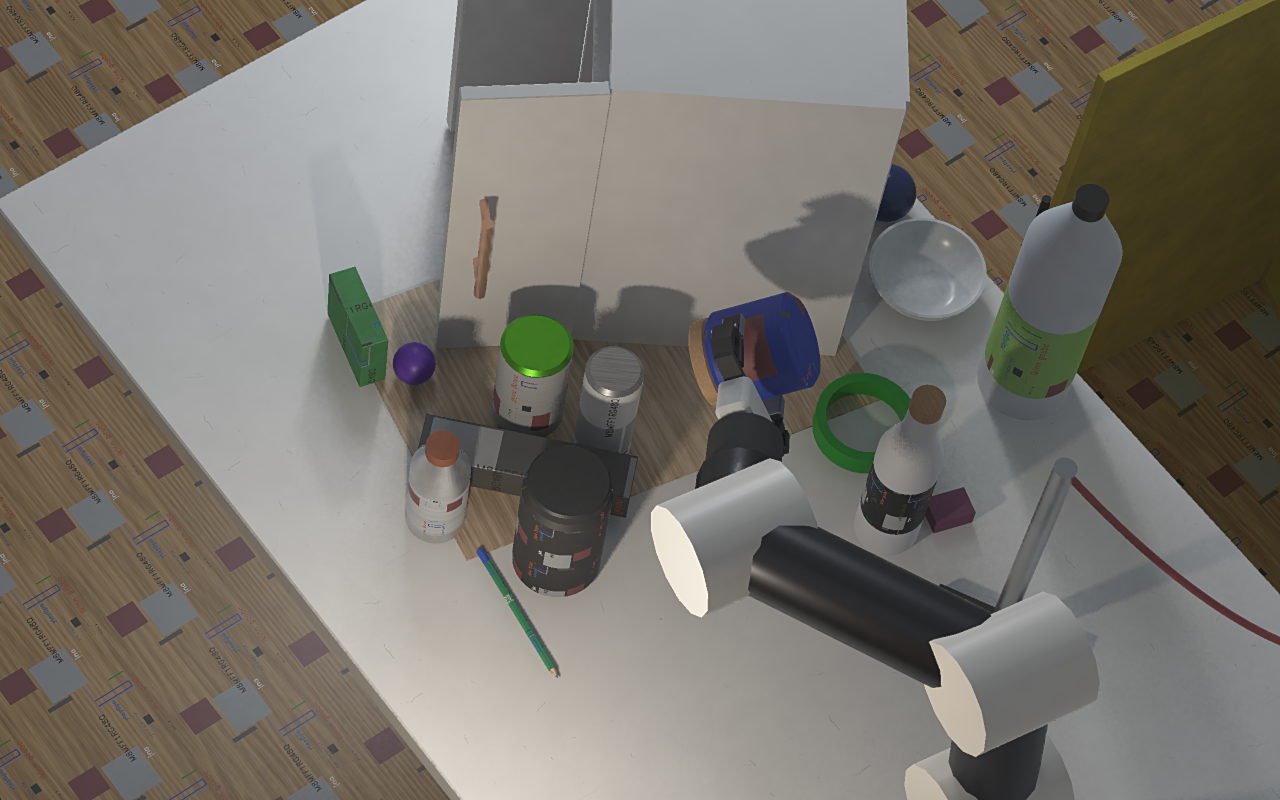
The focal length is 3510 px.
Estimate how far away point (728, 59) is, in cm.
297.8
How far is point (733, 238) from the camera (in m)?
3.144
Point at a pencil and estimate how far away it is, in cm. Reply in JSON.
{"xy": [517, 611], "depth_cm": 313.7}
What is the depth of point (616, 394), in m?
3.116
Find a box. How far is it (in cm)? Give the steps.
Position in the image: (357, 326)
Endpoints: (334, 273), (381, 380)
Apparent size = √((381 − 334)² + (380 − 273)²) = 117 px
Actual size ≈ 10.8 cm
Distance from the camera = focal length × actual size / apparent size = 3510 × 10.8 / 117 = 324.0 cm
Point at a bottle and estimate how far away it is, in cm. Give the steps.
Position in the image: (438, 489)
Endpoints: (408, 483), (468, 490)
Apparent size = √((468 − 408)² + (490 − 483)²) = 60 px
Actual size ≈ 5.4 cm
Distance from the camera = focal length × actual size / apparent size = 3510 × 5.4 / 60 = 315.9 cm
